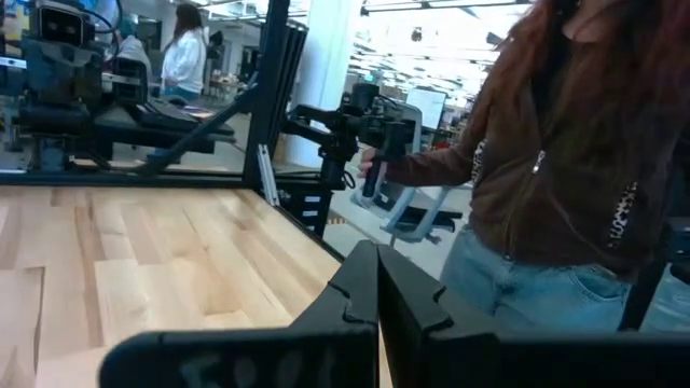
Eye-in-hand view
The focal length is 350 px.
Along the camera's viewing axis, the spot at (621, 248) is 22.8 inches out.
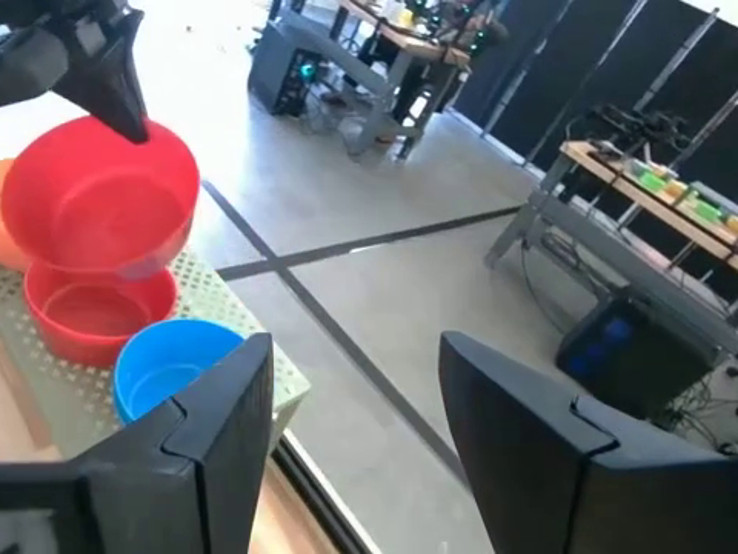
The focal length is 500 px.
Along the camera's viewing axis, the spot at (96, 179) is 14.0 inches out.
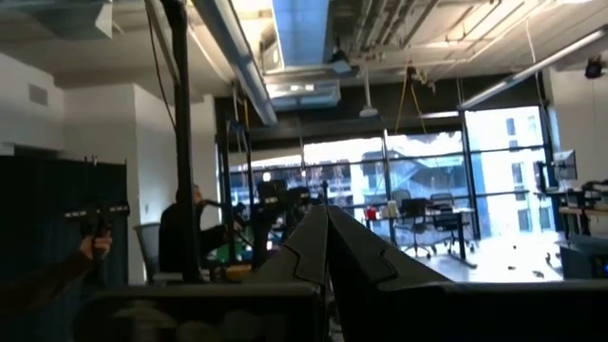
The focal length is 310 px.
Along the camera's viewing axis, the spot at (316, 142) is 209.2 inches out.
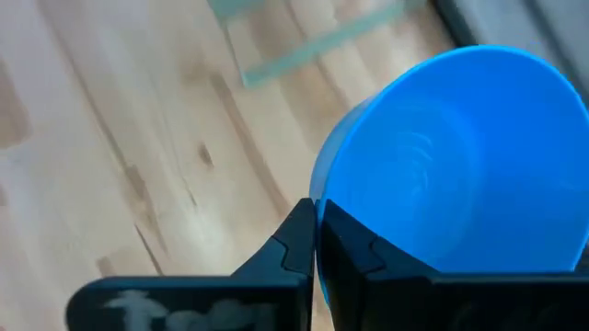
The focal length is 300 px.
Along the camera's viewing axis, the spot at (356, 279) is 2.6 inches out.
